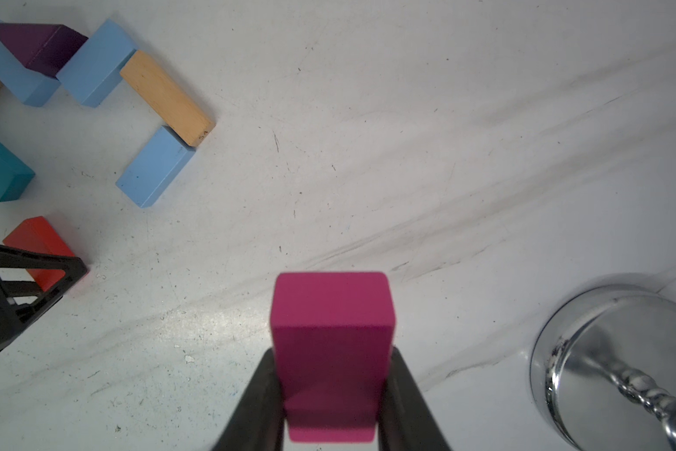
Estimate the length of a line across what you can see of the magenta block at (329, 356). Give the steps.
Actual span ≈ 2.7 cm
Opposite edges: (275, 357), (389, 356)
Apparent span = √((389 − 275)² + (357 − 356)²) = 114 px
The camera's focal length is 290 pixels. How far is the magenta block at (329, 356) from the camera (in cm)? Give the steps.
Distance from the camera = focal length × actual span / apparent span = 290 × 2.7 / 114 = 6.9 cm
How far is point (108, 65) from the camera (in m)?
0.227
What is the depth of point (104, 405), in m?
0.269
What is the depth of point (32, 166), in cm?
24.9
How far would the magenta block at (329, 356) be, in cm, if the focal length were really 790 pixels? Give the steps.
Distance from the camera = focal length × actual span / apparent span = 790 × 2.7 / 114 = 18.7 cm
